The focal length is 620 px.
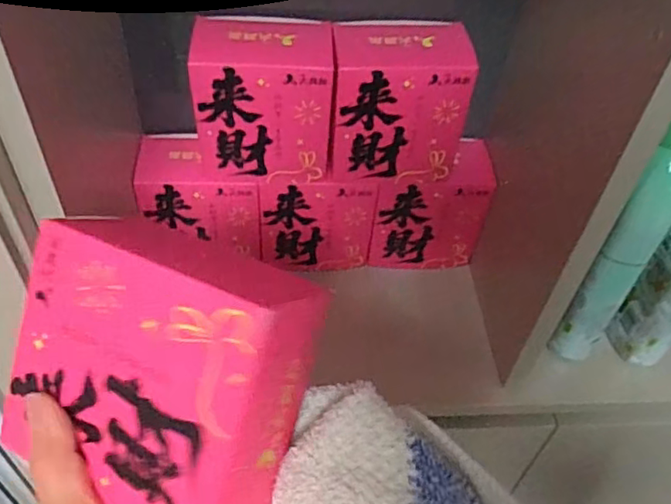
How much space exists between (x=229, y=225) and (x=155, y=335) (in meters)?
0.325

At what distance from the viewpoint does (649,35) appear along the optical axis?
31.7 centimetres

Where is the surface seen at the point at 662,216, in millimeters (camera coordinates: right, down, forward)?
(231, -25, 436)

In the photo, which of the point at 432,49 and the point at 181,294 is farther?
the point at 432,49

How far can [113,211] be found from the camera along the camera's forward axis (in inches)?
20.67

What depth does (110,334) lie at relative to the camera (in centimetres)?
24.3

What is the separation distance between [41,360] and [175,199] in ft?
0.930

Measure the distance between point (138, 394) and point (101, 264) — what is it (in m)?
0.053

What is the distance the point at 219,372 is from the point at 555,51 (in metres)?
0.336

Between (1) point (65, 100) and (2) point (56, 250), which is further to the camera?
(1) point (65, 100)

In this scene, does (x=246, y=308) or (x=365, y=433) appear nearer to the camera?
(x=246, y=308)

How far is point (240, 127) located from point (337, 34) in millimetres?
101

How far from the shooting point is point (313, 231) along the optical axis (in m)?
0.565

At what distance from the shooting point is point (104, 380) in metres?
0.246

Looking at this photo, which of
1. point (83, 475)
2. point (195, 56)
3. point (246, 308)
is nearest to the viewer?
point (246, 308)

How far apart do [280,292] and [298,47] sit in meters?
0.234

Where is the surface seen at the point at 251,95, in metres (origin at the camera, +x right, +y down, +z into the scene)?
(-0.061, -0.115, 0.453)

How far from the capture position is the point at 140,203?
526 mm

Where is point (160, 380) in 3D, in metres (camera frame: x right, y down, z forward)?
(-0.066, 0.048, 0.232)

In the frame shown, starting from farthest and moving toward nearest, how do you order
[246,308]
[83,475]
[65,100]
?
[65,100] → [83,475] → [246,308]

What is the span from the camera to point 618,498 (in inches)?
47.66

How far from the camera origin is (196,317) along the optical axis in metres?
0.226

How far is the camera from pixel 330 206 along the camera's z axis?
0.544 metres
